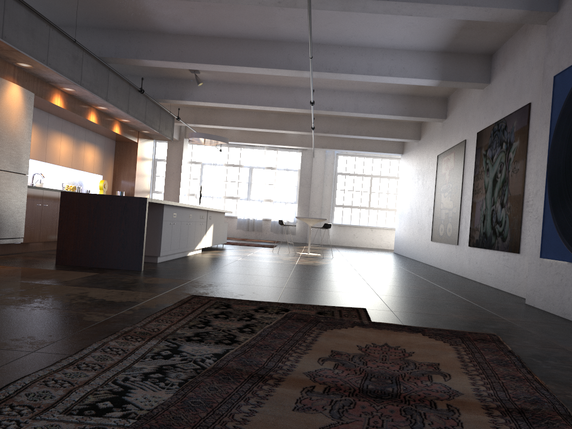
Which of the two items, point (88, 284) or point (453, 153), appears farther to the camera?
point (453, 153)

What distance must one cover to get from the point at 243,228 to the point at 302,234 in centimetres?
241

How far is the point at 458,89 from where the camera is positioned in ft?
35.1

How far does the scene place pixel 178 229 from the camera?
847cm

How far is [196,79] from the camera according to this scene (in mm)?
10914

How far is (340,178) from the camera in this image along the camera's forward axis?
20410mm

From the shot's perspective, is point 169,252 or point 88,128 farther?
point 88,128

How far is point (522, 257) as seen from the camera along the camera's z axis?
268 inches

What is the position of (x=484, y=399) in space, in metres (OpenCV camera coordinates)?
(0.81, 0.79, 2.26)

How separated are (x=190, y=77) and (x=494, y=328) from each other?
950cm

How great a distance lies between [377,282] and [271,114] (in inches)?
343

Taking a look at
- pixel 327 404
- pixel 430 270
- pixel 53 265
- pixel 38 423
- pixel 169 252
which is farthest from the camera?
pixel 430 270

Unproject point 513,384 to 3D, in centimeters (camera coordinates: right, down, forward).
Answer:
(106, 82, 254)

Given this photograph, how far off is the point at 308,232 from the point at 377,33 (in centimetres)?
1244

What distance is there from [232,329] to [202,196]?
56.8 feet

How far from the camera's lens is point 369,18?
7523 mm

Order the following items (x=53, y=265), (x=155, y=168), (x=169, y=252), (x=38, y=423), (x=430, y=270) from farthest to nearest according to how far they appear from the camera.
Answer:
(x=155, y=168)
(x=430, y=270)
(x=169, y=252)
(x=53, y=265)
(x=38, y=423)

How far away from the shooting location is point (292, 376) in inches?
92.8

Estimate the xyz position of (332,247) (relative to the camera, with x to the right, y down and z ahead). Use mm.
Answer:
(920, 806, 17786)

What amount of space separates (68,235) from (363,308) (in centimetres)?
413

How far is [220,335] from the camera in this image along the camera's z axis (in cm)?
315

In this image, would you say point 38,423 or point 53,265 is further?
point 53,265

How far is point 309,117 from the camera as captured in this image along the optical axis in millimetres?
14538
